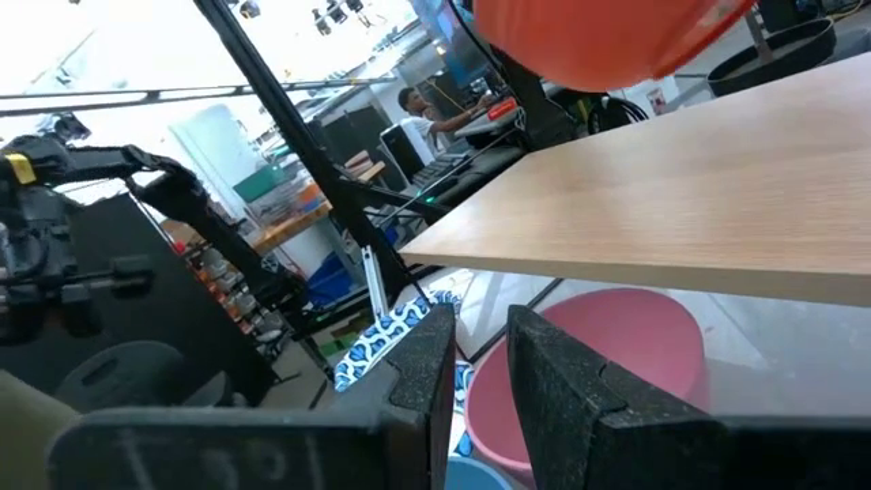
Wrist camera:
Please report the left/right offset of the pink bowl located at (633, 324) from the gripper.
About 12.3 centimeters right.
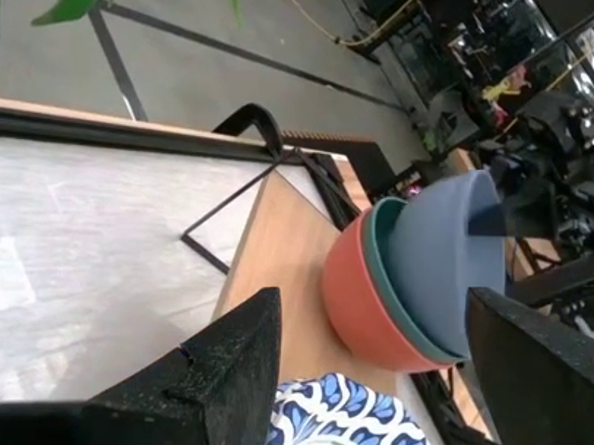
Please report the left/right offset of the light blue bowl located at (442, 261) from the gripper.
About 6.9 centimeters right.
